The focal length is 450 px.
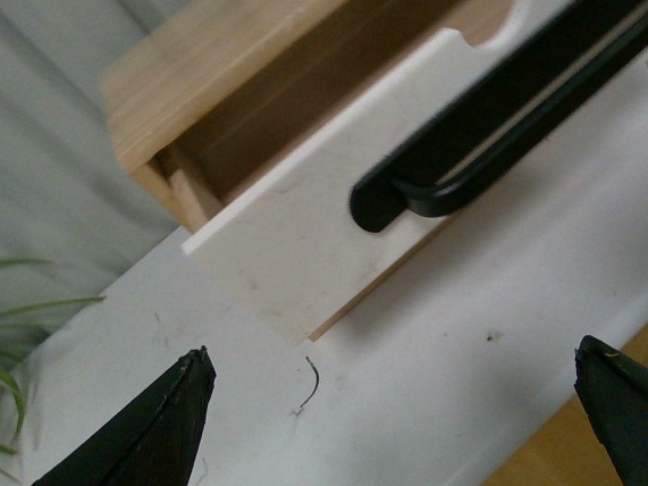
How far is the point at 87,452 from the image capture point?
0.232 ft

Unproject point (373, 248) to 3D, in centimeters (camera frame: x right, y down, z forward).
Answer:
(2.3, 0.2, 21.0)

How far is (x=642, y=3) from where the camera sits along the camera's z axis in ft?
0.637

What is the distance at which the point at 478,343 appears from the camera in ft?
0.989

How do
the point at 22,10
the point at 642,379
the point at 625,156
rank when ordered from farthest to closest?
the point at 22,10 → the point at 625,156 → the point at 642,379

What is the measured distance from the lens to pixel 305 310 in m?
0.210

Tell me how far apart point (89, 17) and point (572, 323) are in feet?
1.679

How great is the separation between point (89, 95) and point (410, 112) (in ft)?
1.437

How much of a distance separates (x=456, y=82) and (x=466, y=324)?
184mm

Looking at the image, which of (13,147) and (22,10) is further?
(13,147)

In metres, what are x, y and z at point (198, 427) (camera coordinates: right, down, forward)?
(-0.026, 0.038, 0.093)

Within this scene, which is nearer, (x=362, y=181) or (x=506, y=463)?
(x=362, y=181)

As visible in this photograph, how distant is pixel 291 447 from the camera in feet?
1.062

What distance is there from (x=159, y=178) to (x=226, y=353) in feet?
0.706

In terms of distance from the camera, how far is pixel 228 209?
174 millimetres

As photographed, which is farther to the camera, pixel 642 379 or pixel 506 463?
pixel 506 463

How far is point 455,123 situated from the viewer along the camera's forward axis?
0.192m

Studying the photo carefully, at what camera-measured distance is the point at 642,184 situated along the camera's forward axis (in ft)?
1.027

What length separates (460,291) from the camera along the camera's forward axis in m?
0.334

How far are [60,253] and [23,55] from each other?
0.230 metres

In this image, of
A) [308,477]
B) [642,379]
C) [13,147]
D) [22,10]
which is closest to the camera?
[642,379]

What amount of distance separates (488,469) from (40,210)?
0.534 meters

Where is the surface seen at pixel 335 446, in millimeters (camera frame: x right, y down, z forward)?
(8, 139, 307)
